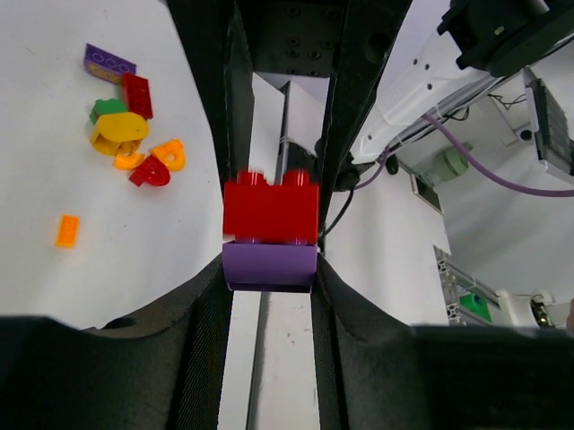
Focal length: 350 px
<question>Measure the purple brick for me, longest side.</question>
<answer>That's around 3.1 centimetres.</answer>
